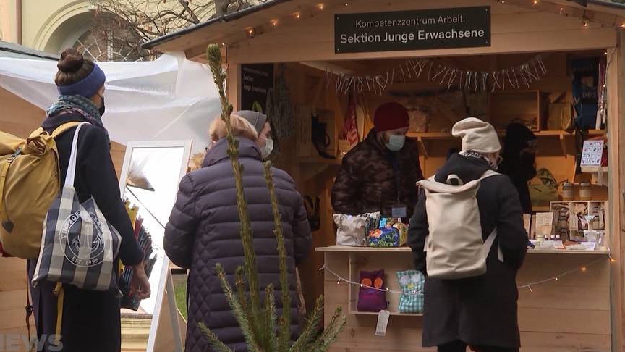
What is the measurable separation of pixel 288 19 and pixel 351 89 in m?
4.54

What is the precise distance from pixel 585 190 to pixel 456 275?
7717 millimetres

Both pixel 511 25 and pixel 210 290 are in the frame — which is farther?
pixel 511 25

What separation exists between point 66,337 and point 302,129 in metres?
9.08

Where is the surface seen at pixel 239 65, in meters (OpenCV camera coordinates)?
(-0.52, -0.79, 14.22)

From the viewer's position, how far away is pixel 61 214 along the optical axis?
7.87m

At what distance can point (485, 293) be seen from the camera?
378 inches

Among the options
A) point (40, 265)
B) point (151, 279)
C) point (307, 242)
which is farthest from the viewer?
point (151, 279)

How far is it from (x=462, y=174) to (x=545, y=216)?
16.0ft

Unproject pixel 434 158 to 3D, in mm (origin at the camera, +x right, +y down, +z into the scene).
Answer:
(1146, -167, 18785)

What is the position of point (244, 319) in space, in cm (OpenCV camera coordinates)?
(-14, 30, 413)

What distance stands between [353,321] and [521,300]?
133 centimetres

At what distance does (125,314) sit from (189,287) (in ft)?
13.1

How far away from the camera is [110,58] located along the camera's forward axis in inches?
1415

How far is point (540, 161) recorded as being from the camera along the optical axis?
18.3m

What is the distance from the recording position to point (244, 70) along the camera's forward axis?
47.2 feet

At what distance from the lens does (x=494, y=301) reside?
9.60 m

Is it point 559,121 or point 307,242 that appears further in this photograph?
point 559,121

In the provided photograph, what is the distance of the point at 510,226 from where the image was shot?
31.6 ft

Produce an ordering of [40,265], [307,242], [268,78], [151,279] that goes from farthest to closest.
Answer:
[268,78] → [151,279] → [307,242] → [40,265]

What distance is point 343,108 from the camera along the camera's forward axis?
60.7 ft

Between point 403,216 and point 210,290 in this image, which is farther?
point 403,216

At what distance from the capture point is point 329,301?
1444 cm
